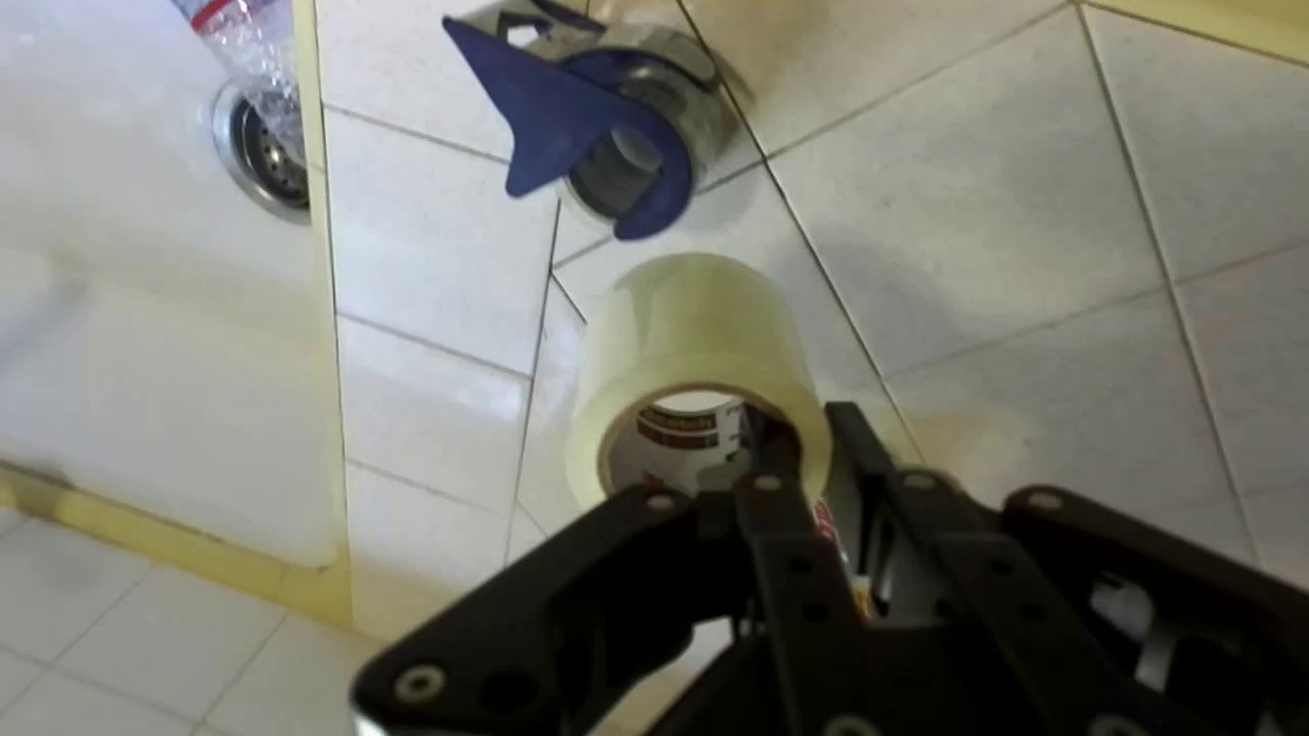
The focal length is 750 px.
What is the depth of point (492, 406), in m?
0.397
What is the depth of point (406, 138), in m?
0.318
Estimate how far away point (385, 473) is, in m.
0.452
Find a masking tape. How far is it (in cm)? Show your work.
Pixel: (688, 325)
Edges: (579, 383), (809, 375)
Apparent span = √((809 − 579)² + (383 − 375)²) = 230 px
Real span ≈ 4.8 cm
Depth = focal length × real span ÷ apparent span = 750 × 4.8 ÷ 230 = 15.7 cm
